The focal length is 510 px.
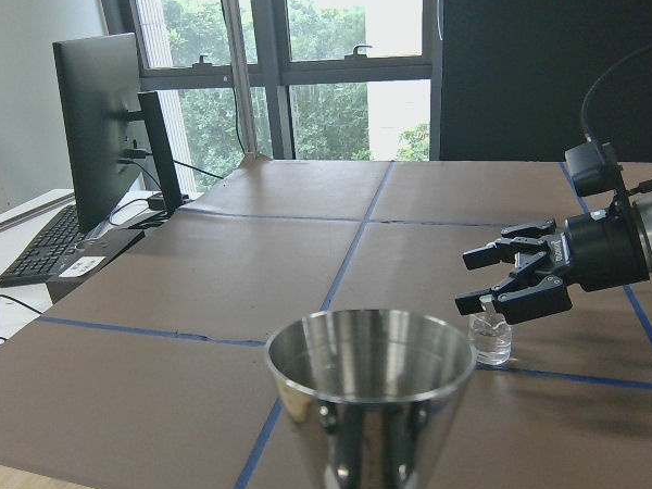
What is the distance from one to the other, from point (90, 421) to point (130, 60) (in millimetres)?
840

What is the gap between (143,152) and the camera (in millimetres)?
1133

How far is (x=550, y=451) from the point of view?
0.451 m

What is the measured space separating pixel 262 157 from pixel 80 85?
0.614 m

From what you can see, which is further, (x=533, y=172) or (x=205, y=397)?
(x=533, y=172)

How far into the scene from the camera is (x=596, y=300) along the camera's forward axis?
2.180 ft

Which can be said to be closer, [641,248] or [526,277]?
[641,248]

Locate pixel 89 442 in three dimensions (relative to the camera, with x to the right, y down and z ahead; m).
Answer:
(-0.234, 0.197, 0.498)

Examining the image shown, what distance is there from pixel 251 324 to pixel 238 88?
0.810 m

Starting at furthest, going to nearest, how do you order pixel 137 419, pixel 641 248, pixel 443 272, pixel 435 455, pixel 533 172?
pixel 533 172
pixel 443 272
pixel 137 419
pixel 641 248
pixel 435 455

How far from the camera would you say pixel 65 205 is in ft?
4.713

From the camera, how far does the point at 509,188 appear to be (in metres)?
1.071

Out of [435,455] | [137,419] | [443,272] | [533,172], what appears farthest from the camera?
[533,172]

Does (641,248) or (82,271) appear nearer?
(641,248)

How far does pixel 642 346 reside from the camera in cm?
57.3

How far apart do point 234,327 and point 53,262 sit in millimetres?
620

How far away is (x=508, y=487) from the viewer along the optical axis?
1.379 feet

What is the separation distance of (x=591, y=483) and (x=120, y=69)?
3.458 ft

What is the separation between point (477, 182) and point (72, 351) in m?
0.860

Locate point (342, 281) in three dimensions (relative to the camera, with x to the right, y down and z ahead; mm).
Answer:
(25, 56, 757)

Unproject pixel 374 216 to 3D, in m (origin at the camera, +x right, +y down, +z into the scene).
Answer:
(0.093, -0.054, 0.976)

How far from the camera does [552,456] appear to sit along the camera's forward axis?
0.444 meters

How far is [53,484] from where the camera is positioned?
432 mm
